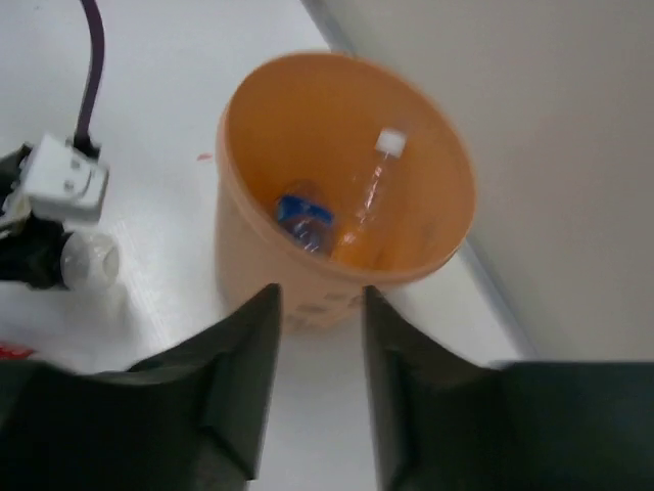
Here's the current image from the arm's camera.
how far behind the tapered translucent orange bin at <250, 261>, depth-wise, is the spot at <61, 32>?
9.3 inches
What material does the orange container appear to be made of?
The orange container appears to be made of plastic.
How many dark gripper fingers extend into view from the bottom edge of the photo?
Two dark gripper fingers are visible.
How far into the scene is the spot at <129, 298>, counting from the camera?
18.0 inches
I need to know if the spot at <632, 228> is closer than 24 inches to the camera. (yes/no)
yes
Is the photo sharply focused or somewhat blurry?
The photo is somewhat blurry, with soft edges and little fine detail.
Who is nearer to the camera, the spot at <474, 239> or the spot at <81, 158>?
the spot at <81, 158>
